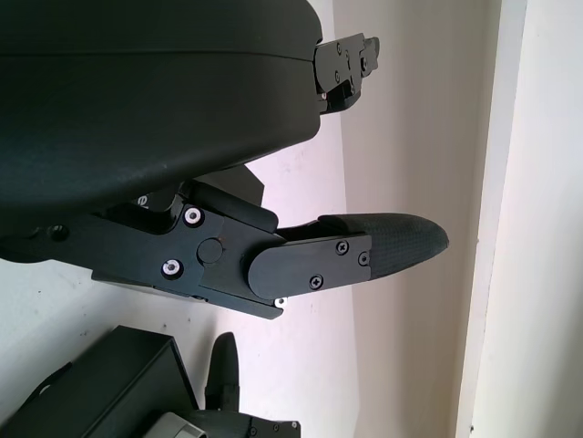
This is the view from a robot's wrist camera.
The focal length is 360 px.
<question>depth from camera for pixel (425, 371)
Answer in cm.</question>
<answer>~59.9cm</answer>
<question>Estimate how far from the lens pixel (516, 349) is. Answer in cm.</question>
<answer>~54.7cm</answer>
<question>Can you tell how much farther the camera is from pixel (375, 373) than from pixel (402, 143)? Answer in cm.</question>
<answer>~15.5cm</answer>
<question>Which object lies further away from the lens, pixel (192, 310) or pixel (555, 406)?</question>
<answer>Pixel (555, 406)</answer>
<question>I'm checking: pixel (428, 409) further than 200cm from the camera? Write 1 for yes and 0 for no.</question>
<answer>0</answer>
